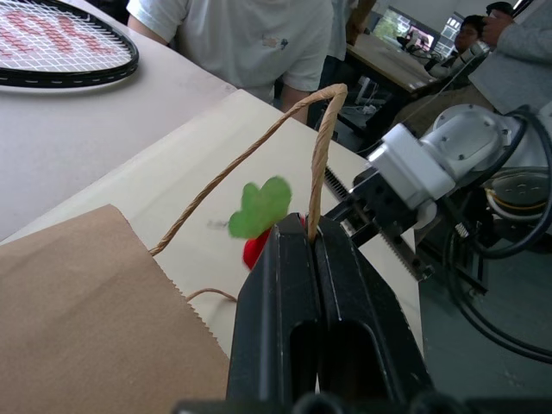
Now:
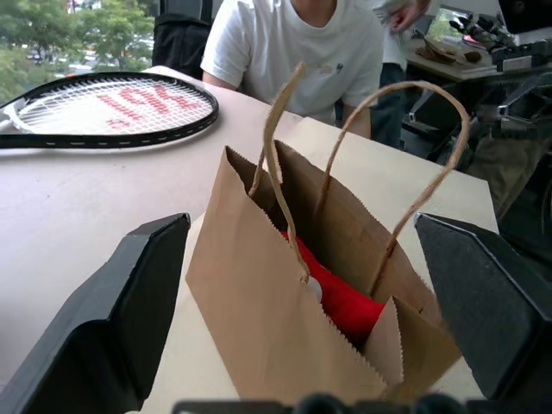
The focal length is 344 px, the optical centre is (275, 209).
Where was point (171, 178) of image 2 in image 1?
[59, 134]
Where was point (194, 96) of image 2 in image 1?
[110, 39]
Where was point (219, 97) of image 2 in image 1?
[142, 47]
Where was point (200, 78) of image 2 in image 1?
[125, 21]
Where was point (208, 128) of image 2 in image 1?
[121, 81]
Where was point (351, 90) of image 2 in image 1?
[293, 71]
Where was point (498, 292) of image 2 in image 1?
on the gripper
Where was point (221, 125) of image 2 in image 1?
[138, 80]
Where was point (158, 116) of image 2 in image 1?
[56, 53]
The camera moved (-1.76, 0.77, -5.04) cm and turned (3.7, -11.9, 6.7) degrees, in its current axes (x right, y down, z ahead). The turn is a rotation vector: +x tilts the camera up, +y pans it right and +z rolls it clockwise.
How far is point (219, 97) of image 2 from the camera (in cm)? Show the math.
Same point in image 1: (142, 47)
Lens distortion: small
With the camera's turn undone = (142, 47) rotated by (-3.7, 11.9, -6.7) degrees = (206, 93)
Parallax in x = 206 − 219 = -13 px
Pixels from centre = 206 − 275 = -69 px
Depth = (focal length × move right − pixels from centre × move ahead) ÷ parallax = (344 × (-1.76) − (-69) × (-5.04)) ÷ (-13) = (-605.44 − 347.76) ÷ (-13) = -953.2 ÷ (-13) = 73.3 cm
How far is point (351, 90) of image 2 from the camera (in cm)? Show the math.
Same point in image 1: (293, 71)
Lens distortion: small
With the camera's turn undone = (293, 71) rotated by (-3.7, 11.9, -6.7) degrees = (350, 87)
Parallax in y = 87 − 90 = -3 px, too small to triangulate
Depth ≈ 97.6 cm
